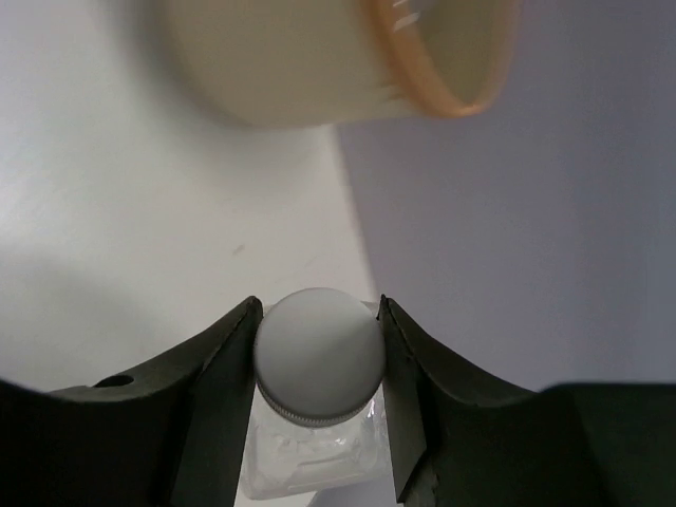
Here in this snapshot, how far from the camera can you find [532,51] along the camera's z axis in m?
0.408

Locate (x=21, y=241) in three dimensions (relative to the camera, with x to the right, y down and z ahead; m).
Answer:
(-0.249, -0.015, 0.322)

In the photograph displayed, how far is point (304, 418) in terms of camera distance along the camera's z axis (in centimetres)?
11.8

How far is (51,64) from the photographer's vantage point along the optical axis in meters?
0.337

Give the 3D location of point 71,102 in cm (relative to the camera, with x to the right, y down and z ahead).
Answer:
(-22.8, -13.4, 34.9)

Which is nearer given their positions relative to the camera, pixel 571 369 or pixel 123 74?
pixel 123 74

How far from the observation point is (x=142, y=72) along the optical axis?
396mm

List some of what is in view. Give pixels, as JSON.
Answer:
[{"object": "clear bottle", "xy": [315, 465]}]

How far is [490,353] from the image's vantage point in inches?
24.35

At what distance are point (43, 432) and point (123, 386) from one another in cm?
2.8

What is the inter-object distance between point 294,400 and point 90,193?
333 millimetres

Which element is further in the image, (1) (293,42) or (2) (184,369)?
(1) (293,42)

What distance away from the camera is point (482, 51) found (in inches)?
15.90

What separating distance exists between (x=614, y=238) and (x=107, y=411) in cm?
52.6

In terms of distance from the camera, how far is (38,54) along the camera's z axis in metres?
0.330

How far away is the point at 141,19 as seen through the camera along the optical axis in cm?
37.7

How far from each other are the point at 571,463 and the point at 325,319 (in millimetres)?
97

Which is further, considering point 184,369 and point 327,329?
point 327,329
